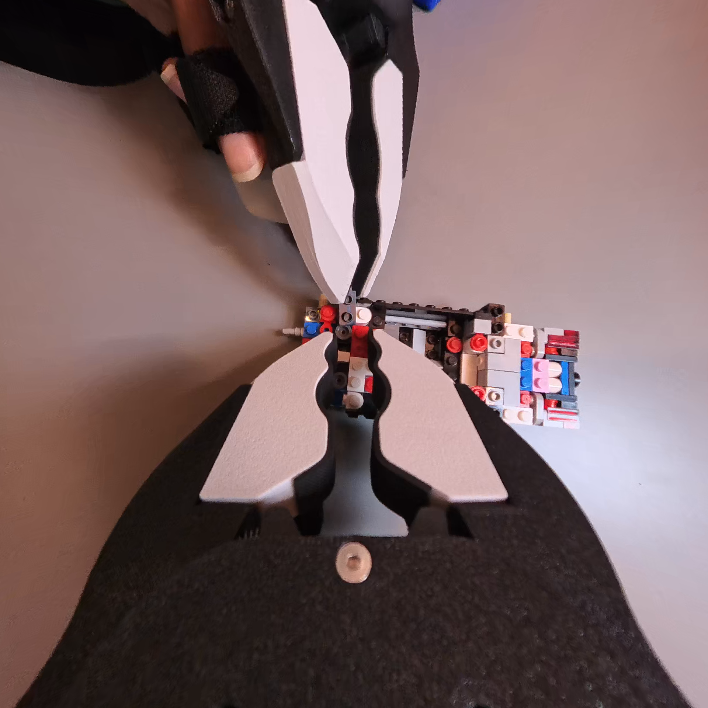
**Question:** Quick one: depth of the point at (122,446)? Roughly is fine.
**Answer:** 6 inches

**Question:** Does the point at (440,8) or the point at (16,668) sit farther from the camera?
**Answer:** the point at (440,8)

**Question:** Estimate the distance that separates the point at (416,63) and the point at (684,277). Roughly is fine.
**Answer:** 8 inches

